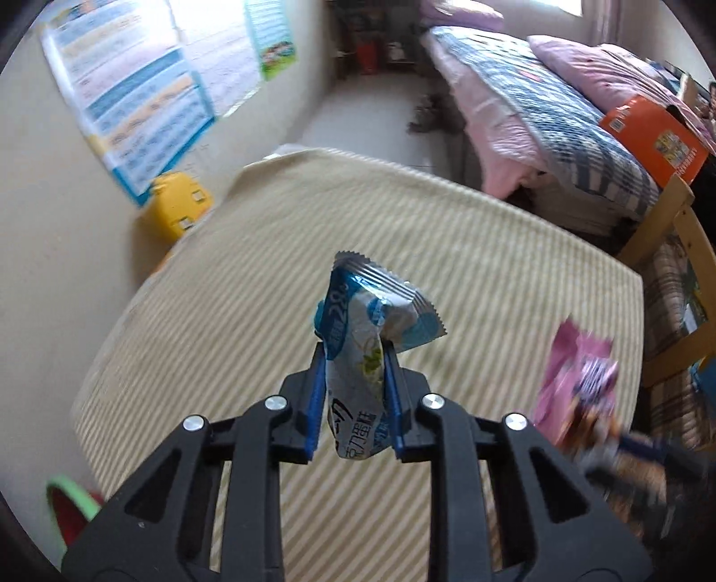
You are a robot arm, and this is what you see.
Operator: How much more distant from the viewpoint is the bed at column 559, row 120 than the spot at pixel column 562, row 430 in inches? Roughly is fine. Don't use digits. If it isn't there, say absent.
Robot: Seven inches.
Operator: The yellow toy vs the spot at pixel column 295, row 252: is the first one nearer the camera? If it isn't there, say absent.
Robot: No.
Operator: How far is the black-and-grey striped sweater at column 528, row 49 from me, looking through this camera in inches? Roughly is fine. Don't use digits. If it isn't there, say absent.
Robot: absent
